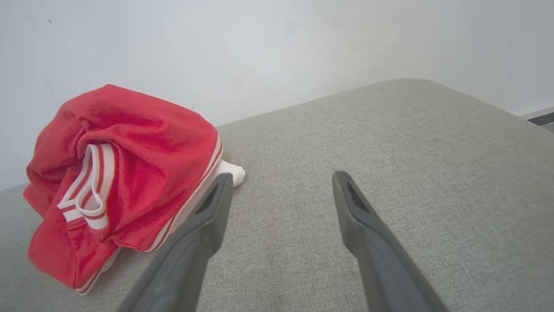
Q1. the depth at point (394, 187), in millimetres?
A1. I'd estimate 226 mm.

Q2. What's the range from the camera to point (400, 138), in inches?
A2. Estimated at 11.3 in.

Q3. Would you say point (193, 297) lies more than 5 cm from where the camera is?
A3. Yes.

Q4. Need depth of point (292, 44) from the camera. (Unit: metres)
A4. Somewhere near 0.576 m.

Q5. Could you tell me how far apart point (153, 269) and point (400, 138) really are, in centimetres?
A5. 28.9 cm or so.

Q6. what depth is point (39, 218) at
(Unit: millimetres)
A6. Point (39, 218) sits about 328 mm away.

